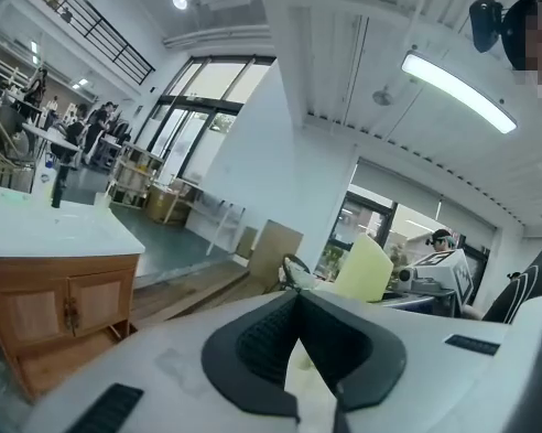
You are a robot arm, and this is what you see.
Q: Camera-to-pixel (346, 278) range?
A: 0.14 m.
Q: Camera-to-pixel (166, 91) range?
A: 4.08 m.
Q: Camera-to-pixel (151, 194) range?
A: 2.40 m.
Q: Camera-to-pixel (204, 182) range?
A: 2.98 m.
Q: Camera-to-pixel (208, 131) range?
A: 3.50 m.
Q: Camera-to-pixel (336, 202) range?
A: 2.39 m.
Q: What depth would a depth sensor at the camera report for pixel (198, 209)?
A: 2.63 m.
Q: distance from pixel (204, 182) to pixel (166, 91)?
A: 3.96 m.
